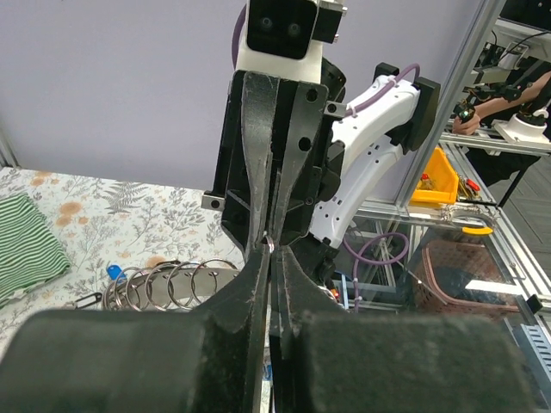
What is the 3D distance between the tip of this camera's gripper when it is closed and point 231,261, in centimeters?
54.1

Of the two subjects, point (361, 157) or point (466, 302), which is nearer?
point (361, 157)

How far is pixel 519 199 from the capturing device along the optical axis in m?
2.384

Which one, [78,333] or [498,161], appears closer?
[78,333]

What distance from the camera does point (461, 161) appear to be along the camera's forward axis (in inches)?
42.96

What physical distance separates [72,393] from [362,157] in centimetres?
53.3

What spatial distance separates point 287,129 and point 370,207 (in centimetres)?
68.6

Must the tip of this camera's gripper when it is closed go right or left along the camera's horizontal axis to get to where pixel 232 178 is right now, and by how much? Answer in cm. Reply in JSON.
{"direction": "left", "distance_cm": 2.5}

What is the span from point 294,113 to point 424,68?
0.594 m

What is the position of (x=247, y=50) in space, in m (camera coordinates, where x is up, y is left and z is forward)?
(0.102, 0.019, 0.212)

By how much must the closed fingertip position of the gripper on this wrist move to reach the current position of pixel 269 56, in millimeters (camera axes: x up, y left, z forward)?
(118, 1, 66)

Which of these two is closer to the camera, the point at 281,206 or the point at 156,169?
the point at 281,206

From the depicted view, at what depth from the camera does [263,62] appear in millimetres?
214

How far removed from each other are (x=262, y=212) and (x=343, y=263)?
570mm

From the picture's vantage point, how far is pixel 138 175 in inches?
34.37

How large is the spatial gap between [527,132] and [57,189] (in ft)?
4.843

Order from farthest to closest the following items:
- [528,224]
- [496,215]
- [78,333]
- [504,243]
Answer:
[528,224], [496,215], [504,243], [78,333]

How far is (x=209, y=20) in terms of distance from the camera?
2.066ft

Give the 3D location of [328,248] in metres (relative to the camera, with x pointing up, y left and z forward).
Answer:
(-0.058, -0.080, 0.527)

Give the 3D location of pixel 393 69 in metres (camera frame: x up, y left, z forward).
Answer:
(0.202, -0.165, 0.472)

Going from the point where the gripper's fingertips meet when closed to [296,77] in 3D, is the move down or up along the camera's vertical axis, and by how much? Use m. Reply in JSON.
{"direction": "up", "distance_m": 0.106}

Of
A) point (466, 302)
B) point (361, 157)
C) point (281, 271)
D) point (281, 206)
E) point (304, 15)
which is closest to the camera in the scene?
point (281, 271)

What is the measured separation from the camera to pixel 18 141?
32.61 inches

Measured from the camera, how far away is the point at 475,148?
1.326 m

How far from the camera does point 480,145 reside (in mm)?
1199

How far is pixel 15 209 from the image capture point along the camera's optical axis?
0.695 m

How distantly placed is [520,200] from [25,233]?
2841mm
